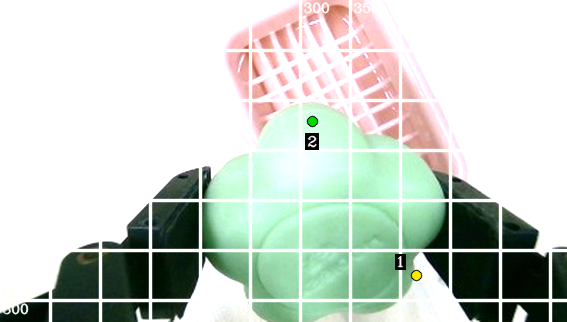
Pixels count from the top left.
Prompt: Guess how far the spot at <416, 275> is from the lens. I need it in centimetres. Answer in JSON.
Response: {"value_cm": 17.1}

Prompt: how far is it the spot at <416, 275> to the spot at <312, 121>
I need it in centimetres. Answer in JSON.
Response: {"value_cm": 14.2}

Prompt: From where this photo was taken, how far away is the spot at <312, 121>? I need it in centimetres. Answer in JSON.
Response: {"value_cm": 6.9}

